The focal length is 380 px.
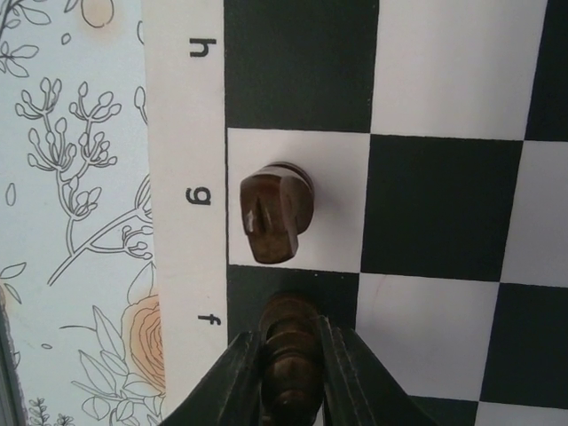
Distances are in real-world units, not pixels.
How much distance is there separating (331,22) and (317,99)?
0.059 ft

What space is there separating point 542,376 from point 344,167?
0.081m

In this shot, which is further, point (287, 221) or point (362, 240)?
point (362, 240)

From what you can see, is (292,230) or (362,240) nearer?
(292,230)

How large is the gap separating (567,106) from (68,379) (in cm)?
16.4

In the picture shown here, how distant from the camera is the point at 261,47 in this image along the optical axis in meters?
0.094

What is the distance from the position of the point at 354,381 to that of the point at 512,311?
0.060 m

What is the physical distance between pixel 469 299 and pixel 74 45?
0.125 metres

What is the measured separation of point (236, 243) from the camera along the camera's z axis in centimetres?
10.6

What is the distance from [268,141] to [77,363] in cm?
9.5

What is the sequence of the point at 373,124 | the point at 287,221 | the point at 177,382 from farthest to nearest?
the point at 177,382, the point at 373,124, the point at 287,221

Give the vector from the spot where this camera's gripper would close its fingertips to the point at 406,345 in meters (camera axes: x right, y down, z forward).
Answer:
(0.031, 0.003, 0.012)

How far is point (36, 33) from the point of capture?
10.1 centimetres

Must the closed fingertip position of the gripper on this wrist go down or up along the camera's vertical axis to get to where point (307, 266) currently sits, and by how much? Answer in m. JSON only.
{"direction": "up", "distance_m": 0.020}

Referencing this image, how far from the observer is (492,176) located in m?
0.094

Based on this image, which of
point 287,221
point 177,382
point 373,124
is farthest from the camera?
point 177,382

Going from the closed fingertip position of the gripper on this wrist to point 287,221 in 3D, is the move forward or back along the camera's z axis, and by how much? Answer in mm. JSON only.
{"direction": "back", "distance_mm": 27}

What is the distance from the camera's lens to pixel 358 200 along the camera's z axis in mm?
99

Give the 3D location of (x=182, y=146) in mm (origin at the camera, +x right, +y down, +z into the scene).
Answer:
(-27, -18, 102)

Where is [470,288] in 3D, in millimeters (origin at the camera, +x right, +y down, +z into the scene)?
(50, 20, 101)

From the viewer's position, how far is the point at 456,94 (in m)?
0.091

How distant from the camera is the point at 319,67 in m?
0.093

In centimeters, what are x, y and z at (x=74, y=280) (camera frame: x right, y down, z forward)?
(-6.4, 2.0, 11.6)

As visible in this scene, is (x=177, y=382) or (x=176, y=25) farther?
(x=177, y=382)

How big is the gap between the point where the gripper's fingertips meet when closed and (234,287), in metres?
0.027

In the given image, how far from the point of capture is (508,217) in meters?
0.096

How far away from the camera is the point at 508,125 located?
0.091 metres
